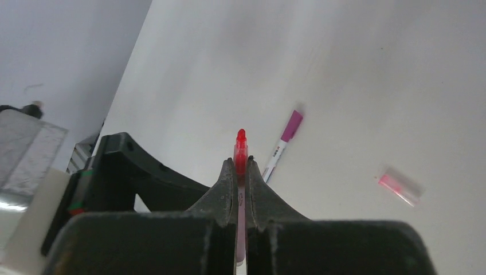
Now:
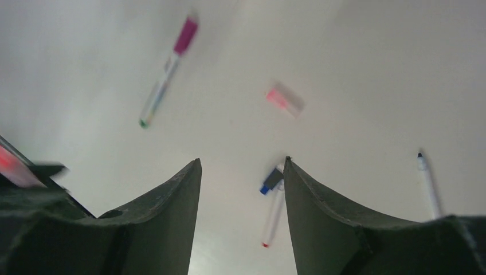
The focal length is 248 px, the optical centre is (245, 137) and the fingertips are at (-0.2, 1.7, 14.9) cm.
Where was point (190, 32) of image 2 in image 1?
[297, 122]
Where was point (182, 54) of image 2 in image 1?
[289, 141]
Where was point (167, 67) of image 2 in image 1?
[275, 154]
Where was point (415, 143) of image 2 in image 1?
out of view
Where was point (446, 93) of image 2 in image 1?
out of view
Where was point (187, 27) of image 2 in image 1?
[294, 118]
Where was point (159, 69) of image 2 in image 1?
[268, 156]
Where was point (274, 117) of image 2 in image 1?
[388, 202]
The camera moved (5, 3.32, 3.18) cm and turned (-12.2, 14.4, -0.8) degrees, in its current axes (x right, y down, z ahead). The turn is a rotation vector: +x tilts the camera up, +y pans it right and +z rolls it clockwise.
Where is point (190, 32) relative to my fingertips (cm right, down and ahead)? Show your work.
Match in image 1: (297, 122)
Lens distortion: small
Without the rotation = (297, 122) rotated by (12.2, -14.4, 0.8) degrees = (235, 68)
Disparity in x = 235 - 190 = 45 px
Pixels from centre = 235 - 245 = -10 px
Depth = (focal length * move right - pixels from centre * move ahead) / disparity = (248 * 5 - (-10) * 3.18) / 45 = (1240 - (-31.8)) / 45 = 1271.8 / 45 = 28.3 cm
Right of the camera = (x - centre x) * depth / focal length = (190 - 245) * 28.3 / 248 = -6.3 cm
Down from the camera = (y - centre y) * depth / focal length = (32 - 137) * 28.3 / 248 = -12.0 cm
From the fingertips = (right, down, depth) - fingertips = (-6.3, -12.0, 28.3) - (-0.2, 1.7, 14.9) = (-6.1, -13.7, 13.4) cm
Between the fingers? no
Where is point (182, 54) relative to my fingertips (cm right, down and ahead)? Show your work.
Match in image 1: (289, 141)
Lens distortion: small
Without the rotation = (289, 141) rotated by (12.2, -14.4, 0.8) degrees = (226, 88)
Disparity in x = 226 - 182 = 44 px
Pixels from centre = 226 - 245 = -19 px
Depth = (focal length * move right - pixels from centre * move ahead) / disparity = (248 * 5 - (-19) * 3.18) / 44 = (1240 - (-60.42)) / 44 = 1300.42 / 44 = 29.6 cm
Right of the camera = (x - centre x) * depth / focal length = (182 - 245) * 29.6 / 248 = -7.5 cm
Down from the camera = (y - centre y) * depth / focal length = (54 - 137) * 29.6 / 248 = -9.9 cm
From the fingertips = (right, down, depth) - fingertips = (-7.5, -9.9, 29.6) - (-0.2, 1.7, 14.9) = (-7.3, -11.6, 14.7) cm
Between the fingers? no
